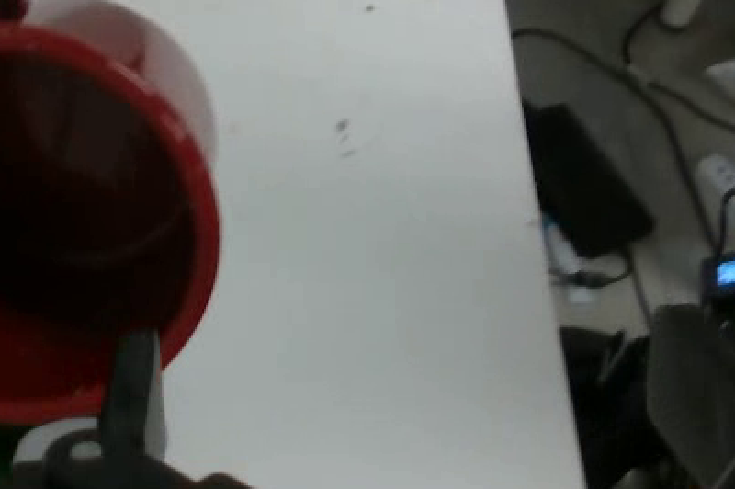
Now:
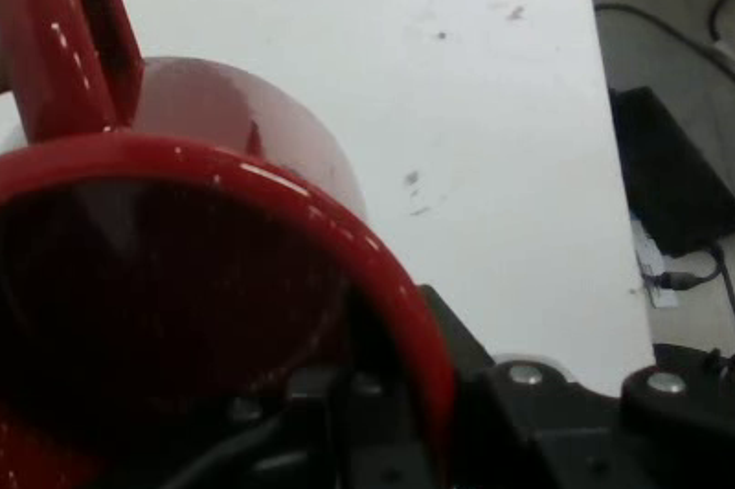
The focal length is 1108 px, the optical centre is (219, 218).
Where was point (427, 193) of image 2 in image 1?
[354, 139]
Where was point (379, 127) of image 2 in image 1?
[313, 83]
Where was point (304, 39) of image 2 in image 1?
[247, 8]
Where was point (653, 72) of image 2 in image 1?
[570, 91]
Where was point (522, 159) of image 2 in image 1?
[438, 112]
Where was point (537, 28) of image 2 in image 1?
[453, 5]
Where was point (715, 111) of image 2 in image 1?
[627, 128]
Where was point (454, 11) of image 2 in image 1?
out of view
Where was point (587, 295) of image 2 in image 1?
[492, 224]
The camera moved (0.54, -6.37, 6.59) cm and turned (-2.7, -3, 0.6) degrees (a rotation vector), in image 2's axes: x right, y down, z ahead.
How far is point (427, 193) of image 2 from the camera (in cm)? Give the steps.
Same point in image 1: (354, 139)
Lens distortion: small
Corrected for the turn = (354, 139) rotated by (2.7, 3, -0.6) degrees = (413, 84)
Shift in y = 84 − 193 = -109 px
Pixels from centre = 84 − 218 = -134 px
Depth = (focal length × move down − pixels from centre × move ahead) ÷ shift = (1108 × (-6.37) − (-134) × 6.59) ÷ (-109) = (-7057.96 − (-883.06)) ÷ (-109) = -6174.9 ÷ (-109) = 56.7 cm
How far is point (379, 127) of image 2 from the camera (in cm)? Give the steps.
Same point in image 1: (313, 83)
Lens distortion: small
Corrected for the turn = (313, 83) rotated by (2.7, 3, -0.6) degrees = (371, 27)
Shift in y = 27 − 127 = -100 px
Pixels from centre = 27 − 218 = -191 px
Depth = (focal length × move down − pixels from centre × move ahead) ÷ shift = (1108 × (-6.37) − (-191) × 6.59) ÷ (-100) = (-7057.96 − (-1258.69)) ÷ (-100) = -5799.27 ÷ (-100) = 58.0 cm
